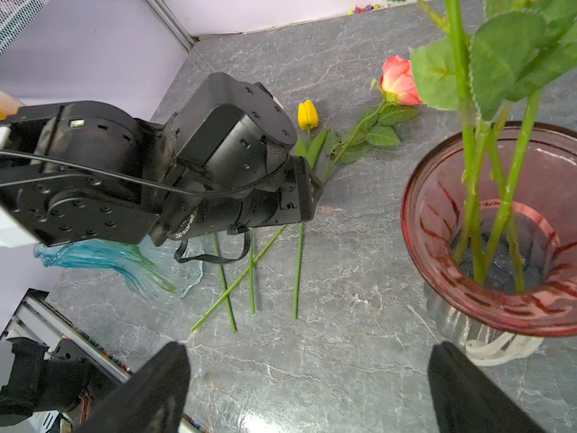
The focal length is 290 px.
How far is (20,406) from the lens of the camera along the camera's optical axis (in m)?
0.404

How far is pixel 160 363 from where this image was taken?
0.087 metres

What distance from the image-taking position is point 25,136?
0.191 m

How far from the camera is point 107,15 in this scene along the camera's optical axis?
28.03 inches

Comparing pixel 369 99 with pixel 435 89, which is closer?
pixel 435 89

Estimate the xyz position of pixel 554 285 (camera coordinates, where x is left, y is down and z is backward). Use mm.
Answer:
(-123, 29, -130)

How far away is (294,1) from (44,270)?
31.18 inches

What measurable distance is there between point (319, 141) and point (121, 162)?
33.3 cm

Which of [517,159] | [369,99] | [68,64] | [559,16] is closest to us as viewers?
[559,16]

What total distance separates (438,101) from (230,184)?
0.437ft

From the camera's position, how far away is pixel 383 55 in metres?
0.492

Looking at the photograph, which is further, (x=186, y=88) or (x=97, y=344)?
(x=186, y=88)

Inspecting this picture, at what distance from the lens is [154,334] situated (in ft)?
1.599

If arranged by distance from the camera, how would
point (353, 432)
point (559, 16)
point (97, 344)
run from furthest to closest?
point (97, 344) → point (353, 432) → point (559, 16)

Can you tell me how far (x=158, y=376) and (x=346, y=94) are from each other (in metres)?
0.496

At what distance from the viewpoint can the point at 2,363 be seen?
0.398 metres

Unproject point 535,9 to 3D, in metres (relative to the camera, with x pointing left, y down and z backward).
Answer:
(-0.080, -0.062, -0.085)

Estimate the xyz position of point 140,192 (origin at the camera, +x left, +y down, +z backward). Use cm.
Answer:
(9.3, -1.5, -19.2)

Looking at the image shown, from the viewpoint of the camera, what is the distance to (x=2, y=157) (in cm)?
17.2

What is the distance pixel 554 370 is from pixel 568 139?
0.766 ft

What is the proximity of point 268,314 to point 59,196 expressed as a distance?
29.4 centimetres

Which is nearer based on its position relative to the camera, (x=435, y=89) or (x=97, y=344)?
(x=435, y=89)

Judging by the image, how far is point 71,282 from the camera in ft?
2.097
